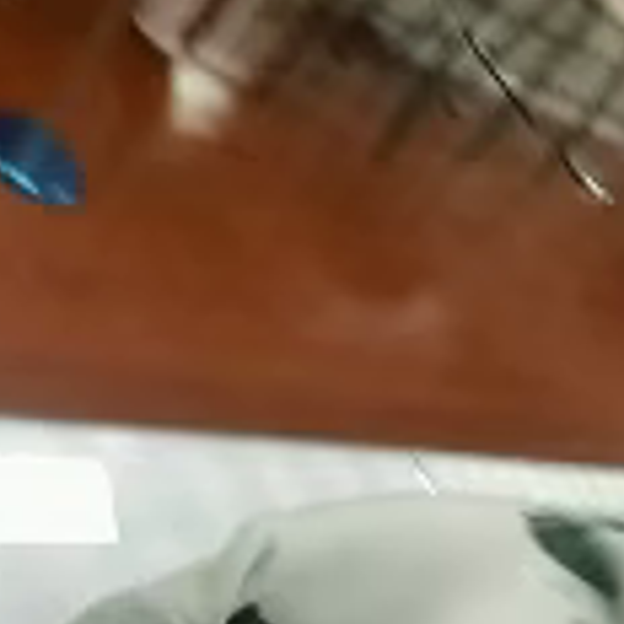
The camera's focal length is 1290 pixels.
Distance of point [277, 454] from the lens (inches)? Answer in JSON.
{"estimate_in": 41.8}
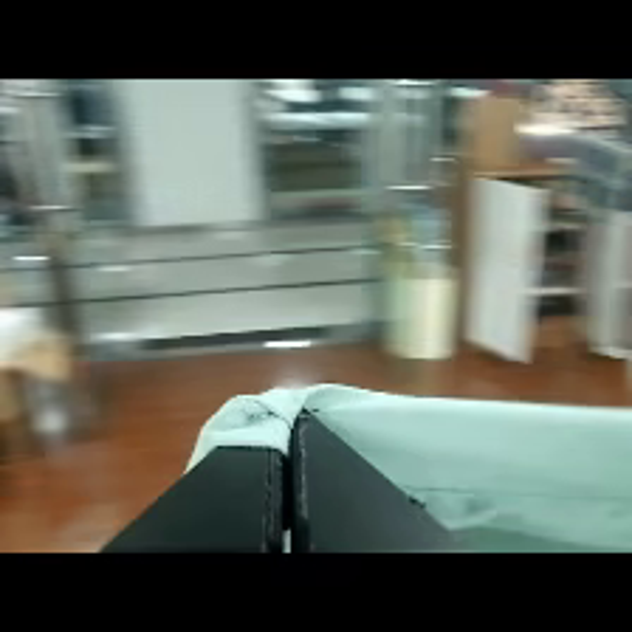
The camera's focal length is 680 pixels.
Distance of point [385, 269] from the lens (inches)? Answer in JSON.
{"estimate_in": 93.0}
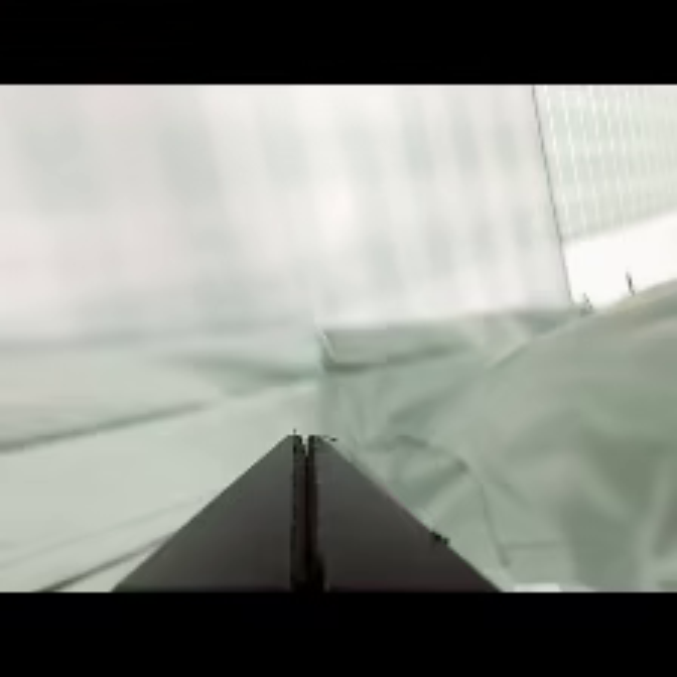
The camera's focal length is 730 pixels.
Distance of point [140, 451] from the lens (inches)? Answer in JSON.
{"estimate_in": 14.4}
